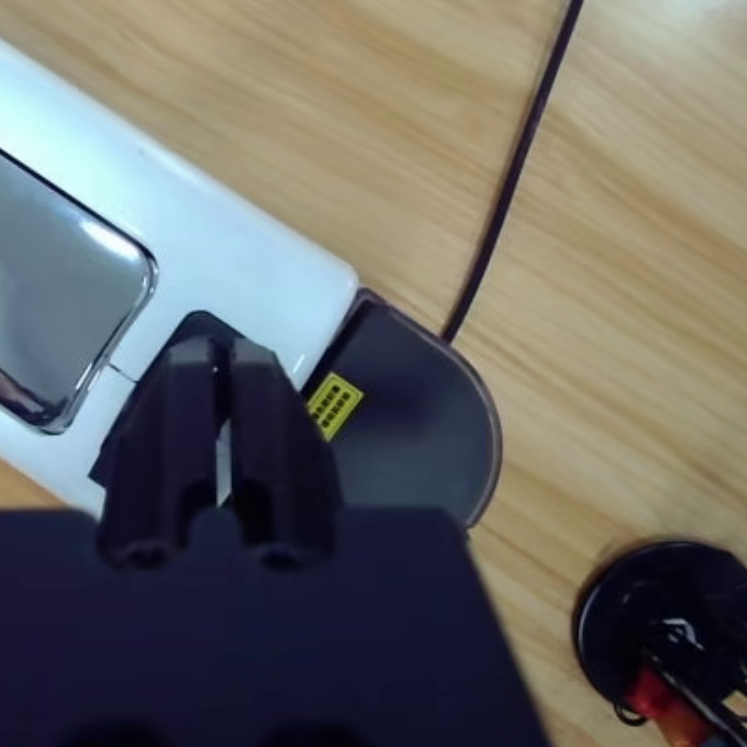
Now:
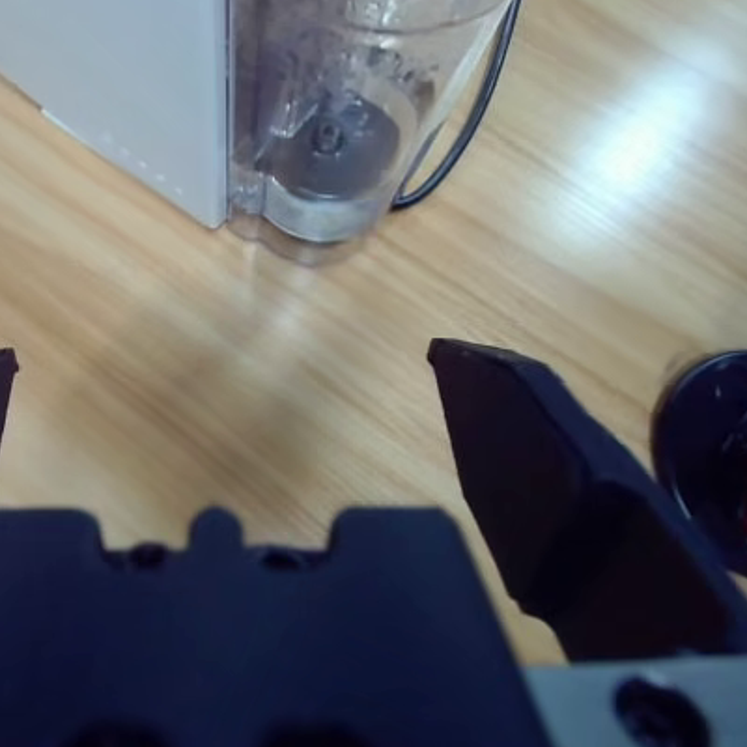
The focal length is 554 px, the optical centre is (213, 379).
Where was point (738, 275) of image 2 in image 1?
[686, 463]
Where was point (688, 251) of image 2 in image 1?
[642, 442]
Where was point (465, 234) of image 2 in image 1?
hidden
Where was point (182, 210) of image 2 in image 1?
hidden
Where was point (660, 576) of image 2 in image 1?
on the gripper
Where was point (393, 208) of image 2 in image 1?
hidden
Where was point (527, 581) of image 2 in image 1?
on the gripper
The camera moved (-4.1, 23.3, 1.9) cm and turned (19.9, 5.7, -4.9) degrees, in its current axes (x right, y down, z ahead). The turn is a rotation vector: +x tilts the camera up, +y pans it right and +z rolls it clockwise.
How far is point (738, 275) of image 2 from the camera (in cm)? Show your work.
Same point in image 1: (686, 463)
Lens distortion: too large to triangulate
Depth ~ 28.2 cm
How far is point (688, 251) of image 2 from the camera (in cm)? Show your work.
Same point in image 1: (642, 442)
Lens distortion: small
Without the rotation = (642, 442) rotated by (-19.9, -5.7, 4.9) degrees = (587, 679)
Disparity in y = 679 - 251 = 428 px
Pixels from centre = 679 - 379 = 300 px
Depth = (focal length * move down - pixels from centre * move ahead) / disparity = (554 * 23.3 - 300 * 1.9) / 428 = (12908.2 - 570) / 428 = 12338.2 / 428 = 28.8 cm
